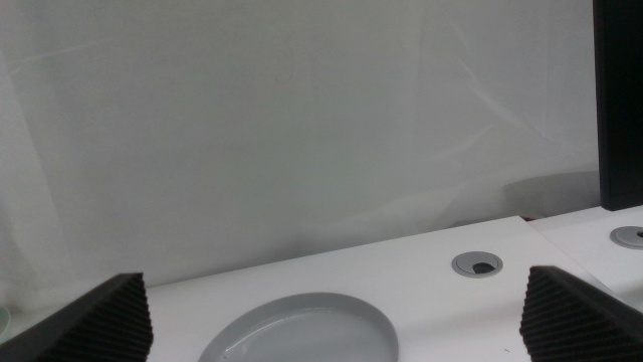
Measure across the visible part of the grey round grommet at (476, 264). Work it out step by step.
Actual size ≈ 5.6 cm
Endpoints: (452, 264), (502, 264)
Size in pixels = 502 - 452 = 50 px
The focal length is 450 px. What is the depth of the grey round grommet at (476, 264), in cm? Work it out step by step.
Depth = focal length * actual size / size in pixels = 450 * 5.6 / 50 = 50.4 cm
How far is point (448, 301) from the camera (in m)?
0.479
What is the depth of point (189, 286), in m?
0.600
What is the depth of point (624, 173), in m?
0.420
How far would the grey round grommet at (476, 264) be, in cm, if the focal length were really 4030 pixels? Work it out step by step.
Depth = focal length * actual size / size in pixels = 4030 * 5.6 / 50 = 451.4 cm
